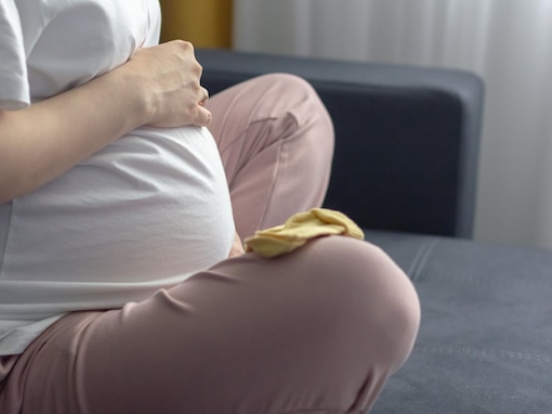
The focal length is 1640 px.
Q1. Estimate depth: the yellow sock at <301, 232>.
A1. Approximately 1.52 m.

